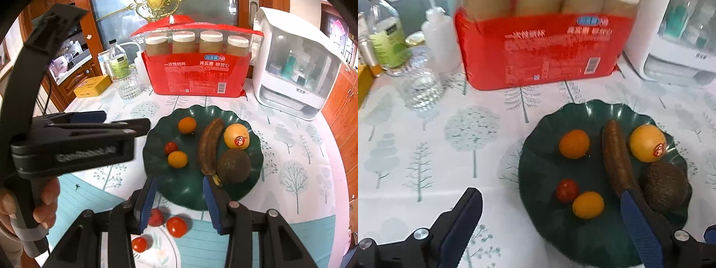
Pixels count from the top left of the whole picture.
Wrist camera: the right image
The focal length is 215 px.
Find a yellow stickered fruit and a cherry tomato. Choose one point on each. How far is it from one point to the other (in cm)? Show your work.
Yellow stickered fruit: at (647, 142), depth ≈ 26.6 cm
Cherry tomato: at (567, 190), depth ≈ 23.9 cm
Difference across the image ≈ 12.3 cm
Depth difference = 26.6 - 23.9 = 2.7 cm
Distance = sqrt(difference across the image^2 + depth difference^2) = sqrt(12.3^2 + 2.7^2) = 12.6 cm
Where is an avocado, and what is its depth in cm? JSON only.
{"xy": [665, 186], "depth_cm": 21.9}
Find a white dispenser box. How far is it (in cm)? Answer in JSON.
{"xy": [685, 21], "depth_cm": 32.3}
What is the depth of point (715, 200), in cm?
26.7
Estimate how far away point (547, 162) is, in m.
0.28
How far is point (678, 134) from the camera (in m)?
0.34
